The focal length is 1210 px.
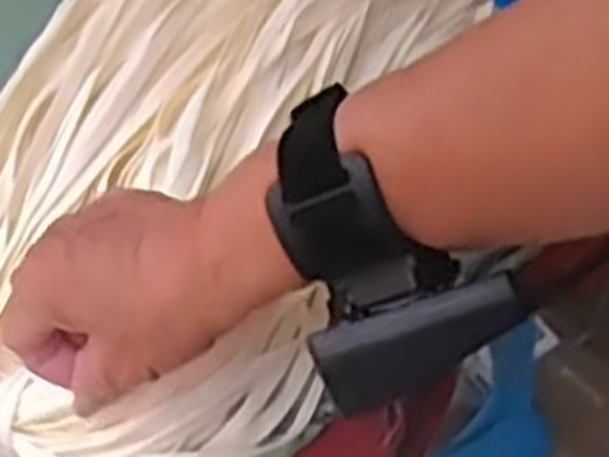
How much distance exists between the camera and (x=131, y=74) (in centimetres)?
57.0

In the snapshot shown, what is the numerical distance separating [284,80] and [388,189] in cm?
19.8

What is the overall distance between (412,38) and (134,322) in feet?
0.846

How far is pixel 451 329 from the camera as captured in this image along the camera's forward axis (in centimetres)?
39.8

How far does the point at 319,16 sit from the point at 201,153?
3.85 inches

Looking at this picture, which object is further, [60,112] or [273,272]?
[60,112]

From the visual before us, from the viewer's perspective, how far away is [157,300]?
1.327 ft

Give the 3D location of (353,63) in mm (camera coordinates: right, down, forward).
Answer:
(23, -77, 571)

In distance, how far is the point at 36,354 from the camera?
0.463 m

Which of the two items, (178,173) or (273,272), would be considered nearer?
(273,272)

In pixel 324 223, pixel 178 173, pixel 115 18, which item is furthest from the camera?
pixel 115 18

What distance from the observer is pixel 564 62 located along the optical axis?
340 millimetres

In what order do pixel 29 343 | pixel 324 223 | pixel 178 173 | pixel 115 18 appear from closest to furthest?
pixel 324 223 → pixel 29 343 → pixel 178 173 → pixel 115 18

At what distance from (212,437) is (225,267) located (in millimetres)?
129

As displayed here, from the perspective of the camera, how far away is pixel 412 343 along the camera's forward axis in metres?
0.399

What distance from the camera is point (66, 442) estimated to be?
0.486 meters

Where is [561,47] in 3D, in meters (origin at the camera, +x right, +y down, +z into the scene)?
(0.070, -0.049, 0.340)

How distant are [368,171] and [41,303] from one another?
13.2 cm

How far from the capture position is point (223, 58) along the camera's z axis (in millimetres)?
568

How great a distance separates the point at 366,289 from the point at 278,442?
14.3cm

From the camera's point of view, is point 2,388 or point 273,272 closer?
point 273,272

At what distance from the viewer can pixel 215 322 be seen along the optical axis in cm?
40.6

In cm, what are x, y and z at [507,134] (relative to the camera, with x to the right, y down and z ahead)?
(5.7, -2.7, 35.1)
